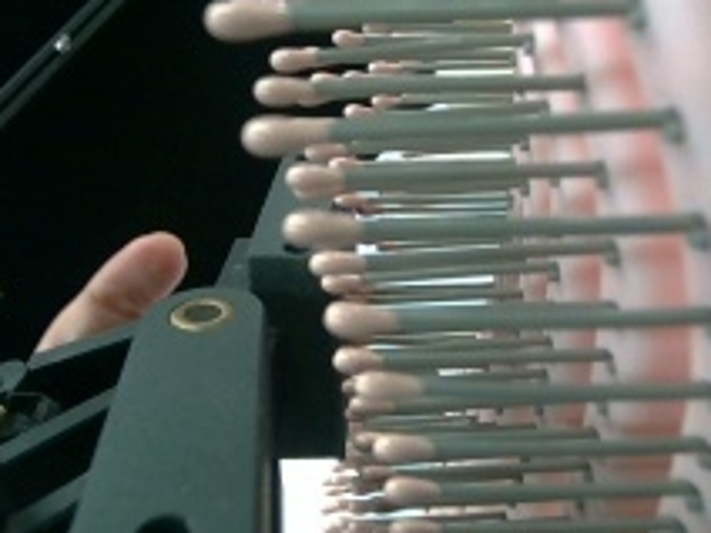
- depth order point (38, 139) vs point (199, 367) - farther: point (38, 139)
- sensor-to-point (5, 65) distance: 111.0 cm
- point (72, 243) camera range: 118.9 cm
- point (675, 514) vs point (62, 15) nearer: point (675, 514)
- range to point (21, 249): 116.1 cm
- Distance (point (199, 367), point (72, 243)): 119.9 cm
